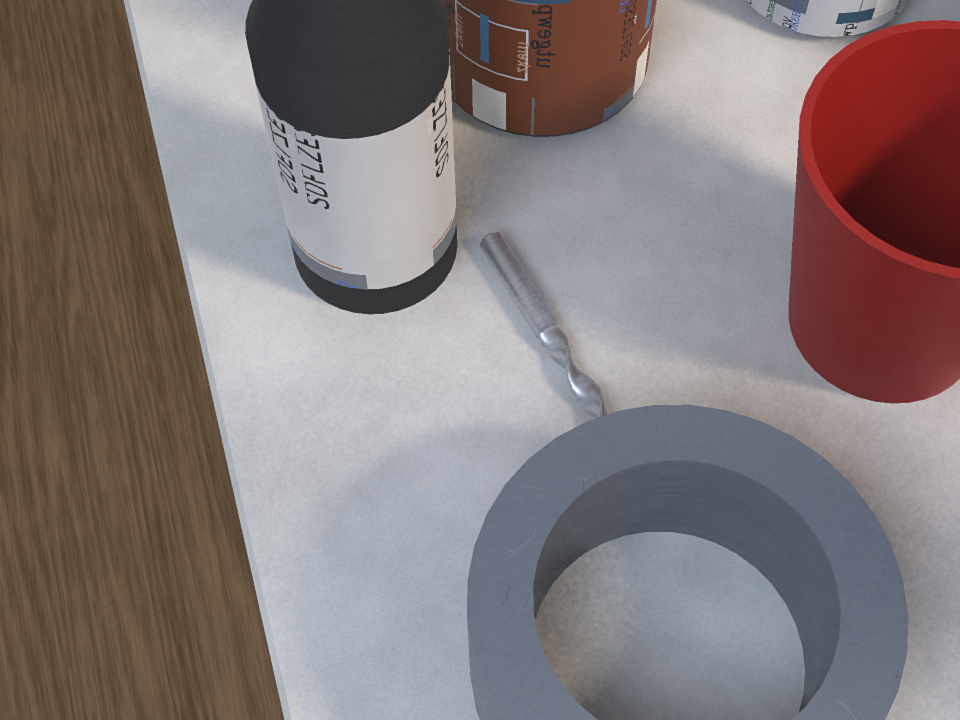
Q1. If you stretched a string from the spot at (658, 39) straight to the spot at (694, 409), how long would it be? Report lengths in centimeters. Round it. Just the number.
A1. 18

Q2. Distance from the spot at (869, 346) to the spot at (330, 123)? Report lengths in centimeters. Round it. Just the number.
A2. 16

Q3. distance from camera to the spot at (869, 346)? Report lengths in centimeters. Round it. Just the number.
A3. 41

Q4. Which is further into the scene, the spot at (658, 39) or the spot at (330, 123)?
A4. spot at (658, 39)

